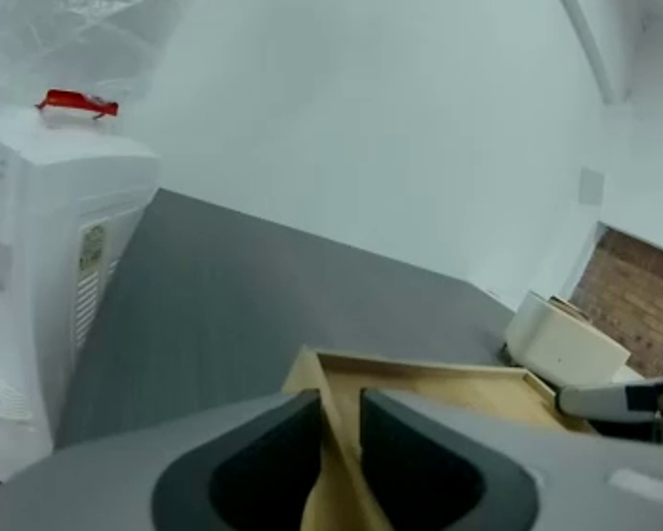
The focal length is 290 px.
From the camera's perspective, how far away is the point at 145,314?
0.731 ft

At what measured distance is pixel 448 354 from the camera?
0.40 metres

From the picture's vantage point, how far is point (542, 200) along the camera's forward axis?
1.10 metres

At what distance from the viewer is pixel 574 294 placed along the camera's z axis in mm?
1364

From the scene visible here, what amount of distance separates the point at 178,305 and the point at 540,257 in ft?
5.30

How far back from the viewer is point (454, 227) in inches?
36.47

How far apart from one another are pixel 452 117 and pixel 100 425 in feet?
3.03

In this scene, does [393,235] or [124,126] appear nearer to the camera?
[124,126]

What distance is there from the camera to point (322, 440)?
10.5 centimetres

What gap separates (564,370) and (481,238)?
0.70 m

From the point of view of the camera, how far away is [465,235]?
0.97 meters

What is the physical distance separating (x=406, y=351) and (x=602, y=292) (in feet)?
5.38

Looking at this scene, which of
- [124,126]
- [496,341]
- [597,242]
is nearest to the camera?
[124,126]

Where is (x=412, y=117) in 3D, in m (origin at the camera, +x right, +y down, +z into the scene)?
(0.210, -0.386, 0.682)

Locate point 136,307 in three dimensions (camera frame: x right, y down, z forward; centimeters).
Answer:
(-17.0, 3.8, 22.5)

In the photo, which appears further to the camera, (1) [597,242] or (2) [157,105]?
(1) [597,242]

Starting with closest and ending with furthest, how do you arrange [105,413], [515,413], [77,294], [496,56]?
[105,413]
[515,413]
[77,294]
[496,56]

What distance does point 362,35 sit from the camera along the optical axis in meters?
0.54

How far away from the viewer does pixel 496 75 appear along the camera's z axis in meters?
0.72

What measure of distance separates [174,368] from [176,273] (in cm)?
14.4

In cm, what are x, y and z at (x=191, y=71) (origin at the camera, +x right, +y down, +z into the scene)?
(-26.8, -36.7, 45.4)

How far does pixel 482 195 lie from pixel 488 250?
0.26 metres

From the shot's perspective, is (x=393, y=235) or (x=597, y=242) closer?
(x=393, y=235)
